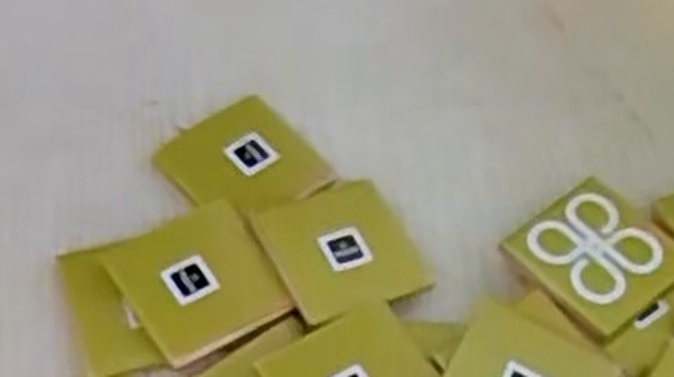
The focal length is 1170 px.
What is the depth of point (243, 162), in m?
0.31
